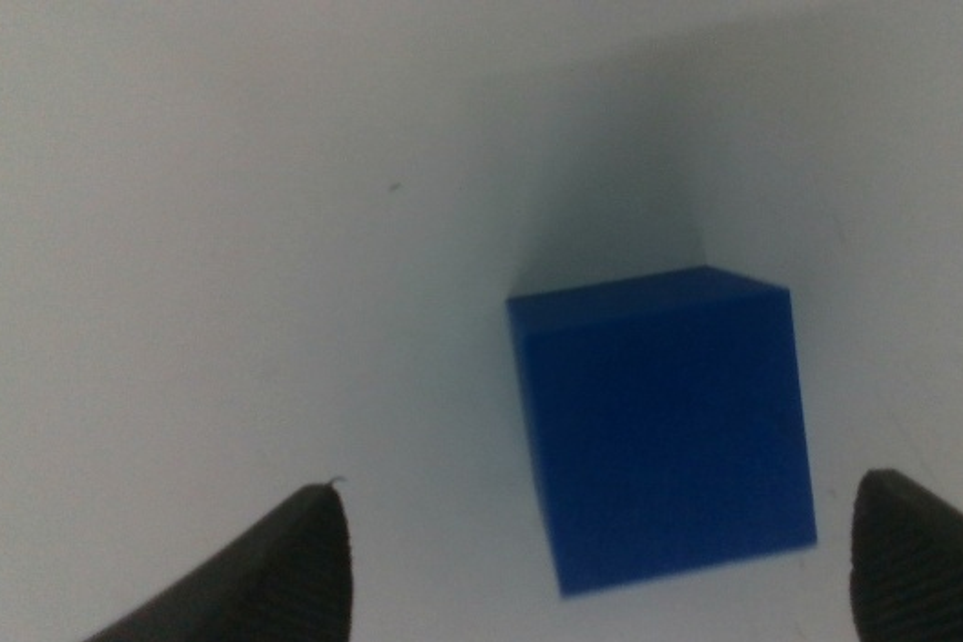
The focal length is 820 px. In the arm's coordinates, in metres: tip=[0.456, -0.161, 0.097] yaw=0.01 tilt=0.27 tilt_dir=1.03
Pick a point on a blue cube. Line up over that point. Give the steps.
Blue cube: pixel (662, 429)
Where the gripper would land: (576, 468)
Error right in the picture ≈ 0.016 m
Error up in the picture ≈ 0.007 m
Picture right, in the arm's axes = (cos(yaw), sin(yaw)) = (cos(0.01), sin(0.01)) = (1.000, 0.010)
Picture up, in the arm's axes = (-sin(yaw), cos(yaw)) = (-0.010, 1.000)
Move = error right × picture right + error up × picture up = 0.016 × (1.000, 0.010) + 0.007 × (-0.010, 1.000) = (0.016, 0.007) m
Target = tip + move = (0.456, -0.161) + (0.016, 0.007) = (0.472, -0.154) m
Length of the move = √(0.016² + 0.007²) = 0.017 m
Lined up already (within 0.02 m)? 0.017 < 0.02, so yes
